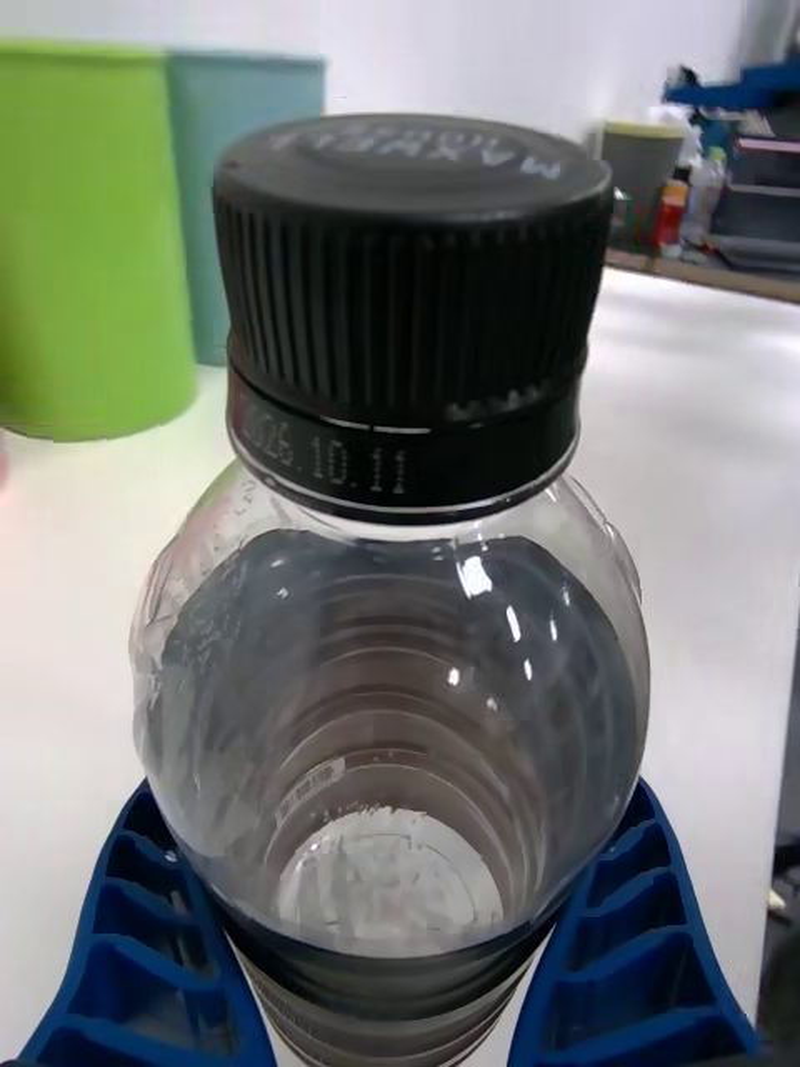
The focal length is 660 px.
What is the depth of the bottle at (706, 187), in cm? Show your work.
Real size ≈ 22.5 cm
Endpoints: (695, 243), (714, 148)
Size in pixels = √((714 − 695)² + (243 − 148)²) = 97 px
Depth = focal length × real size ÷ size in pixels = 660 × 22.5 ÷ 97 = 153.1 cm
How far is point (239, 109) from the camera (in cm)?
46.2
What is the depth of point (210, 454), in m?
0.457
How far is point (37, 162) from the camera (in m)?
0.358
